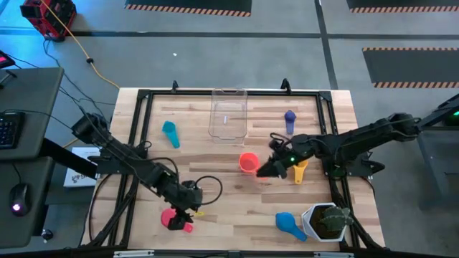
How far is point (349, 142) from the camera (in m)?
0.725
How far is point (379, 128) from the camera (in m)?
0.693
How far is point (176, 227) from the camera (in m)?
0.702
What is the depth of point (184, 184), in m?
0.825
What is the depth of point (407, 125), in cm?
69.7
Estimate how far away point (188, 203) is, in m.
0.665
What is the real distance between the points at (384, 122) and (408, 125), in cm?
8.1
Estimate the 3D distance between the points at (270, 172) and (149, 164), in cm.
39.1
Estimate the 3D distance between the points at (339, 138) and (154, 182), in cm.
59.4
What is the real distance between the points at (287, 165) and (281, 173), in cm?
7.3
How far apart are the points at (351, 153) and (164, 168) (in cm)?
69.0
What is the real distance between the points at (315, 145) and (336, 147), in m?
0.075
